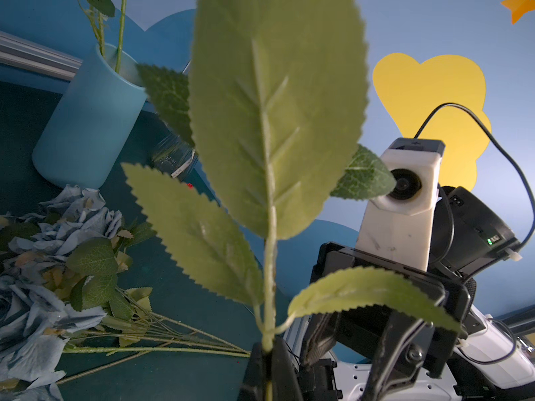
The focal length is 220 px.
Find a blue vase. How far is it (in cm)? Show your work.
Position in the image: (96, 113)
Opposite edges: (58, 185), (127, 54)
Size in pixels = sqrt((127 - 58)**2 + (185 - 54)**2) = 148 px
Real size ~ 21.1 cm
Distance = focal length * real size / size in pixels = 220 * 21.1 / 148 = 31.4 cm
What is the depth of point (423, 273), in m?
0.158
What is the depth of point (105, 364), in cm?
29.2
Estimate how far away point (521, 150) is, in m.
0.490
